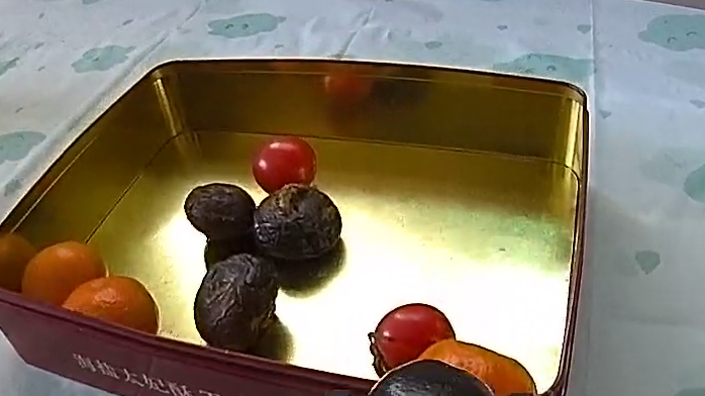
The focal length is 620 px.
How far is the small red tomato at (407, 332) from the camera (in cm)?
21.7
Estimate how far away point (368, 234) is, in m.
0.28
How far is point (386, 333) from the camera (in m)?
0.21
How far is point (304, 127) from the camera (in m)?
0.34
